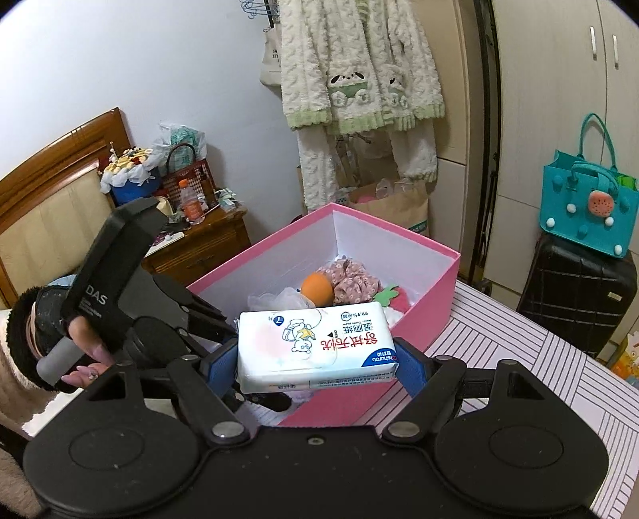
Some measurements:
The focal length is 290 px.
Operator: What distance separates the surface at [419, 143] from the camera? Tell me briefly.
Robot: 1.031 m, roughly.
Operator: Determine the additional camera distance of the surface at [392, 161] over the surface at [97, 261]. Tell me briefly.
Robot: by 1.147 m
Operator: How far off is the surface at [190, 64] from whoever took this picture? Tell me briefly.
Robot: It's roughly 0.967 m from the lens.
